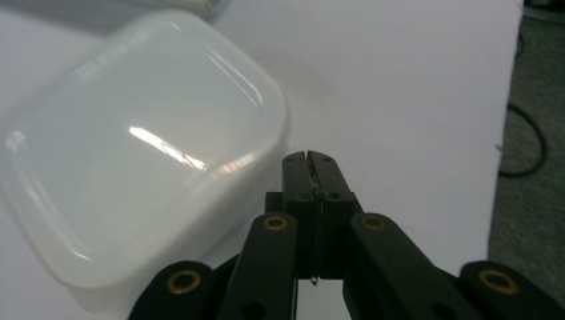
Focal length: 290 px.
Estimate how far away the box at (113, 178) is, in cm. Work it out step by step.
Physical size ≈ 18.6 cm
Endpoints: (32, 241), (259, 67)
Apparent size = √((259 - 32)² + (241 - 67)²) = 286 px
Depth = focal length × physical size / apparent size = 290 × 18.6 / 286 = 18.9 cm
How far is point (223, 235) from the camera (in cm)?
18.0
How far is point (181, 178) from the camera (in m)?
0.189
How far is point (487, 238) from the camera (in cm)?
16.8
